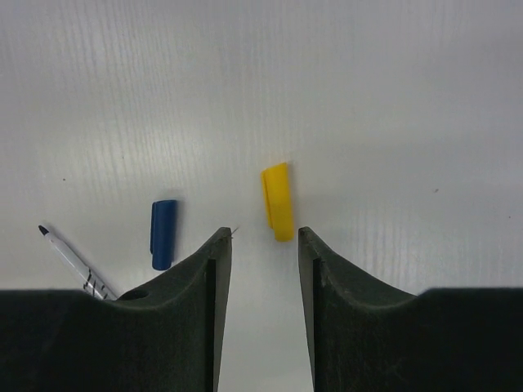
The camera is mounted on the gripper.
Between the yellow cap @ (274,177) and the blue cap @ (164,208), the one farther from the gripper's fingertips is the blue cap.
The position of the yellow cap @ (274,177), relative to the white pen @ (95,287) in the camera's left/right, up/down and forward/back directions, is 10.6 cm to the right, 6.4 cm up and 2.7 cm back.
